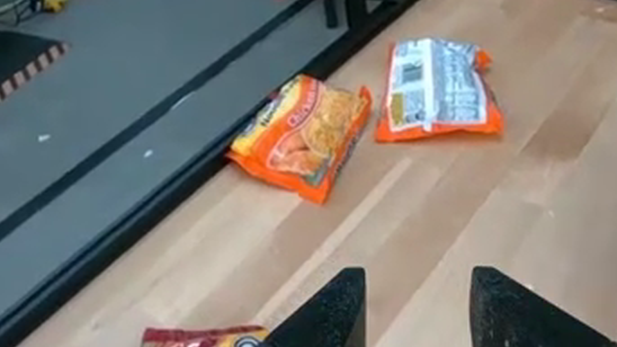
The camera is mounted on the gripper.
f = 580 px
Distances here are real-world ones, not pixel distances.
From the spot at pixel (491, 238) to the spot at pixel (4, 168) it is one hundred ninety-eight centimetres.
From the spot at pixel (218, 160) to the spot at pixel (321, 128) it is eleven centimetres.
From the spot at pixel (94, 124) to the spot at pixel (31, 38) it is eighty-one centimetres.
The camera's distance to the spot at pixel (491, 238) comes out to forty-seven centimetres.
Out of the spot at pixel (321, 128) and the spot at pixel (31, 38), the one further from the camera is the spot at pixel (31, 38).
Between the spot at pixel (218, 160) and the spot at pixel (4, 168), the one more in the foreground is the spot at pixel (218, 160).
From the viewpoint of this photo, the spot at pixel (187, 45) is two hundred forty-one centimetres away.
